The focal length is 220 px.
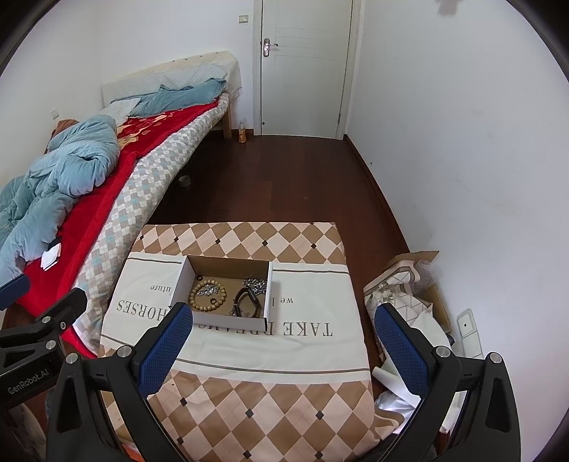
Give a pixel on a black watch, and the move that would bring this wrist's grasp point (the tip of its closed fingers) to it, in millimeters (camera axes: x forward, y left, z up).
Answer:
(246, 300), offset (306, 74, -85)

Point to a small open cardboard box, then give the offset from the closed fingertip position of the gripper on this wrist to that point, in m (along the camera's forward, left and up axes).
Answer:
[183, 280], offset (0.275, 0.200, -0.042)

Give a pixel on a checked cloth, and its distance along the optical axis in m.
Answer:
(270, 401), 0.304 m

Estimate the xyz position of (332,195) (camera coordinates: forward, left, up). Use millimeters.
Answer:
(1433, -334, 310)

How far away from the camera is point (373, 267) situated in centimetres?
106.5

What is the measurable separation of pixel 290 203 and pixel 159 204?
88.2 centimetres

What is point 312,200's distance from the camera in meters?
1.384

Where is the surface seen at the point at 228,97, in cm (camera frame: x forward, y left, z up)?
(156.5, 47.0, 125.0)

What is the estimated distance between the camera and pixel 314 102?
181.4 centimetres

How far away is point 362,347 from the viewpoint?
1.232 ft

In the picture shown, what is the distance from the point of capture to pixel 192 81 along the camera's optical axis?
1489mm

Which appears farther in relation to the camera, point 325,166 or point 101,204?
point 325,166

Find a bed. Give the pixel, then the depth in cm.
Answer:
(106,198), 56.9 cm

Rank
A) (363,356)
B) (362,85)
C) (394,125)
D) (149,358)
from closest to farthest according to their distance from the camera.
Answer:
(149,358)
(363,356)
(394,125)
(362,85)

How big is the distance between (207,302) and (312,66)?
209.3 cm

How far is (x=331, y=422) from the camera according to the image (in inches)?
10.88

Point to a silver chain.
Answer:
(256, 284)

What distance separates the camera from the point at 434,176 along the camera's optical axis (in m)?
0.786

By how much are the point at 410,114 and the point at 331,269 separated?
1027 millimetres

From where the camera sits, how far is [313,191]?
145.6 centimetres

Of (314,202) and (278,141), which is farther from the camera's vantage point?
(278,141)

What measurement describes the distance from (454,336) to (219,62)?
2.423 m
